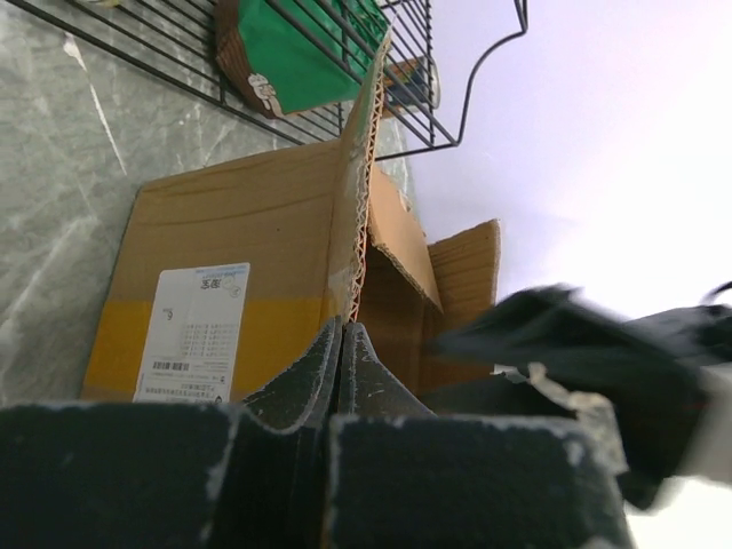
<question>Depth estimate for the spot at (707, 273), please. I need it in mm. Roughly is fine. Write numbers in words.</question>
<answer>seven hundred sixty-six millimetres</answer>
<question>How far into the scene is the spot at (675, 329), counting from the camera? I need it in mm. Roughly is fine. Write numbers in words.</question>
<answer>two hundred thirty-eight millimetres</answer>
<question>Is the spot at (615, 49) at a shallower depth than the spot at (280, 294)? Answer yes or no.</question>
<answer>no</answer>
